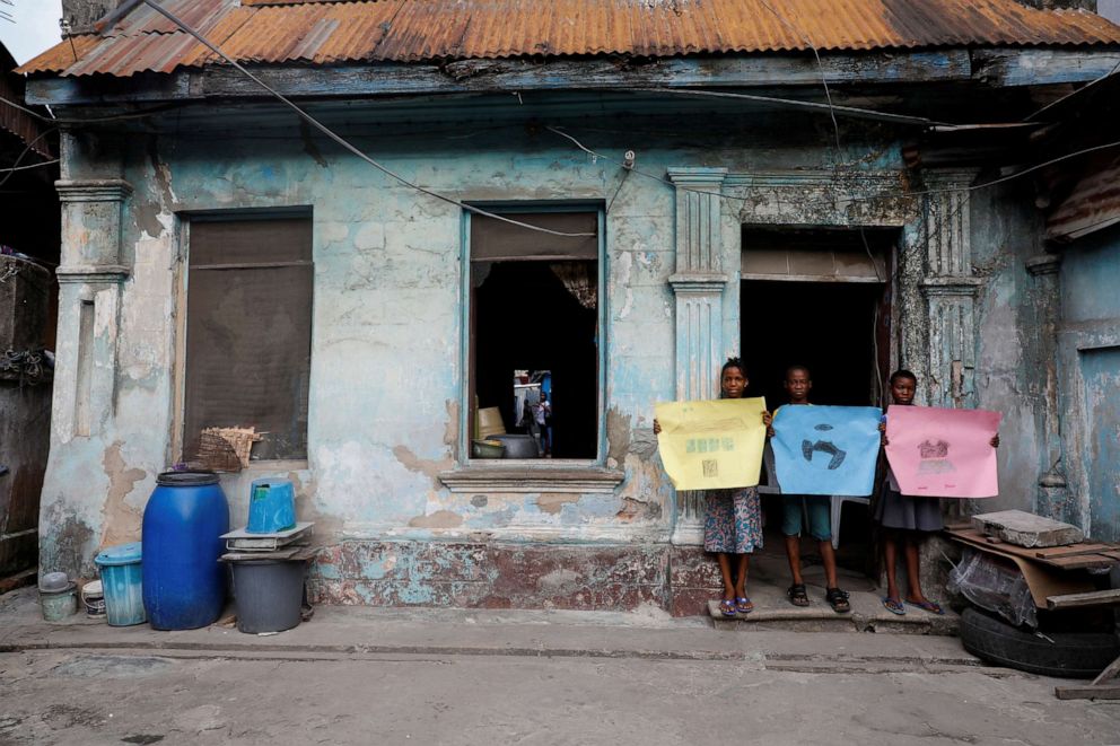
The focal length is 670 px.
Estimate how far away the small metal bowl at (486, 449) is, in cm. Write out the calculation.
Endpoints: (472, 448), (505, 448)
True size ≈ 28.9 cm
Size in pixels = 505 - 472 = 33 px
Distance = focal length * true size / size in pixels = 670 * 28.9 / 33 = 586.8 cm
